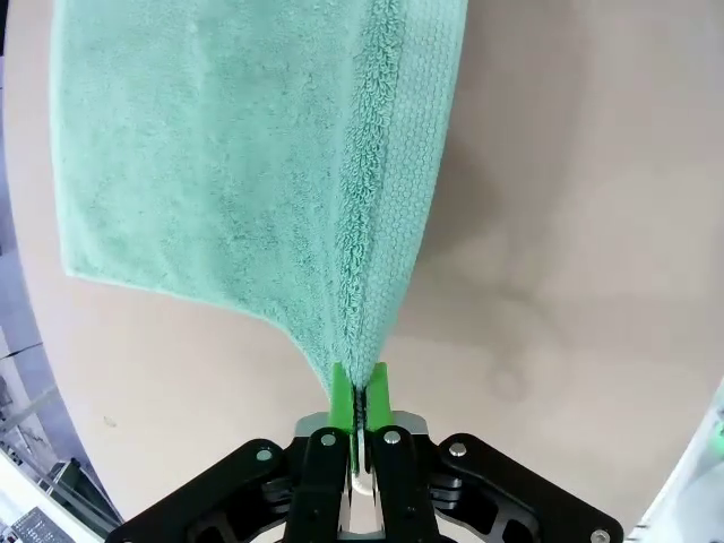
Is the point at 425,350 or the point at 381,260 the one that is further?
the point at 425,350

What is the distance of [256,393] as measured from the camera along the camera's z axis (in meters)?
0.264

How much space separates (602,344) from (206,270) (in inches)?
8.99

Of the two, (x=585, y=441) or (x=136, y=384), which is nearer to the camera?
(x=585, y=441)

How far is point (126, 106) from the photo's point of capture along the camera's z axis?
8.53 inches

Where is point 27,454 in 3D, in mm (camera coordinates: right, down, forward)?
(-3510, 1848, 2995)

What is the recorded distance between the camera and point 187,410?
298 millimetres

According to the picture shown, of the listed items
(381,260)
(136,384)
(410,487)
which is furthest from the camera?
(136,384)

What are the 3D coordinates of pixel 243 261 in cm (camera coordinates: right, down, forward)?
(-6.7, -1.0, 22.8)

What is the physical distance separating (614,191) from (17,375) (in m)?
3.534

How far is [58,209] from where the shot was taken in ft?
0.891

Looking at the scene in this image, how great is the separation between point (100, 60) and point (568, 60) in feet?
0.919

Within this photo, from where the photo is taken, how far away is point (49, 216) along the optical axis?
280 millimetres

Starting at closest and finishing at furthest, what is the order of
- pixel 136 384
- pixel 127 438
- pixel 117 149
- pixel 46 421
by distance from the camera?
pixel 117 149 → pixel 136 384 → pixel 127 438 → pixel 46 421

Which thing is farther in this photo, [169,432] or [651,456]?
[169,432]

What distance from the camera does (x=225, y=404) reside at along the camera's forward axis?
0.917 ft

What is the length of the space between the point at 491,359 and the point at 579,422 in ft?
0.226

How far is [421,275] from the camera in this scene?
0.199 metres

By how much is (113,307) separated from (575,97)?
335 millimetres

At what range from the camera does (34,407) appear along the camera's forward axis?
1286mm

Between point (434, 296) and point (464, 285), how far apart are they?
0.016 m

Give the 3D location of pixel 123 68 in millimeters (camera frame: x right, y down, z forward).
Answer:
(-151, -135, 207)

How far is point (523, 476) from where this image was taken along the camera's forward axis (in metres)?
0.086
